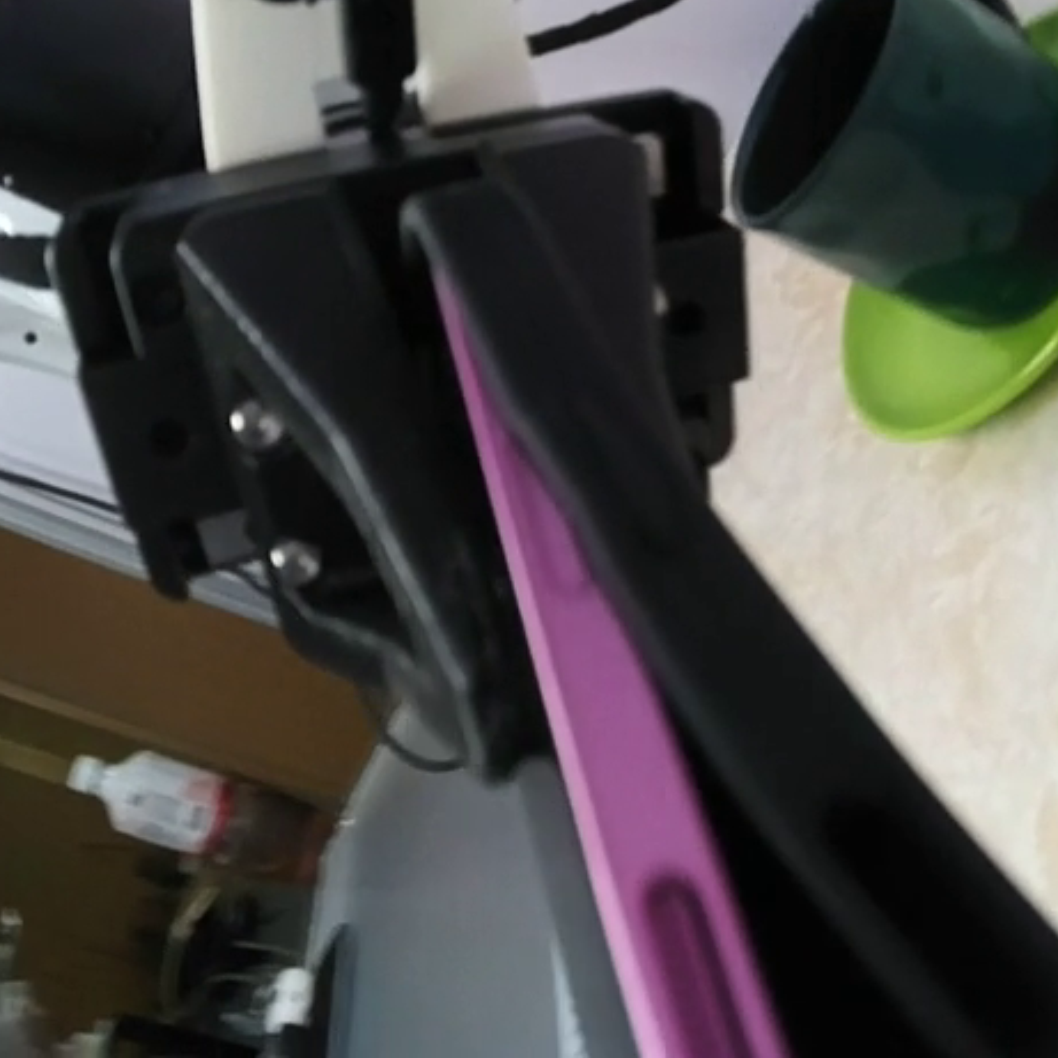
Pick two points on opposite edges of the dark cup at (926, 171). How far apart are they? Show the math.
Real size: about 8.3 cm
Edges: (870, 285), (1002, 20)
Apparent size = sqrt((1002 - 870)^2 + (285 - 20)^2) = 296 px
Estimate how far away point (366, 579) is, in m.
0.157
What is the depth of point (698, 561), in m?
0.082
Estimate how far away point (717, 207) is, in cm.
17.9
